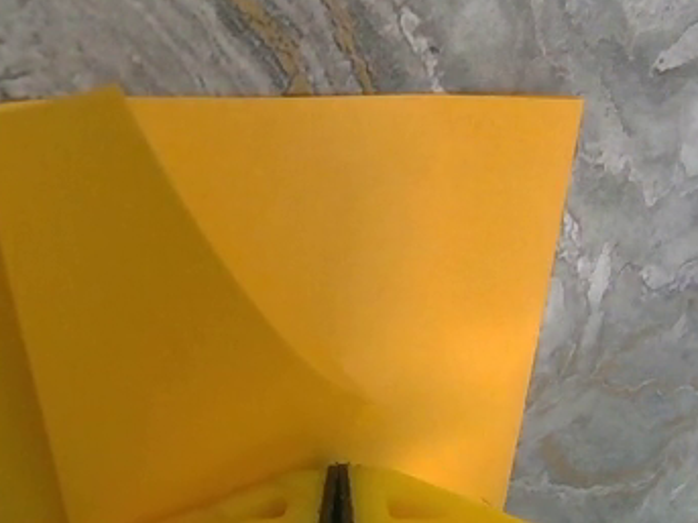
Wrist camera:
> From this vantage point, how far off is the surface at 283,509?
8 cm.
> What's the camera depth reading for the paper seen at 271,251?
8 cm.
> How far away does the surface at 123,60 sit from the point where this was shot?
6 cm.
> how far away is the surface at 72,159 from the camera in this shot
6 cm.
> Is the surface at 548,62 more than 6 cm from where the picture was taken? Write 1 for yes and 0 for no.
1
